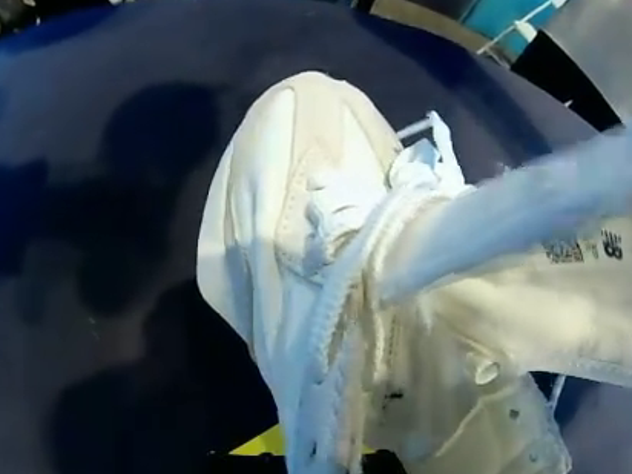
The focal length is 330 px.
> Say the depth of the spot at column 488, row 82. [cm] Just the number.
32.6
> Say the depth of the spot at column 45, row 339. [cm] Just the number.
15.2
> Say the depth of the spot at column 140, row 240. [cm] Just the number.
18.8
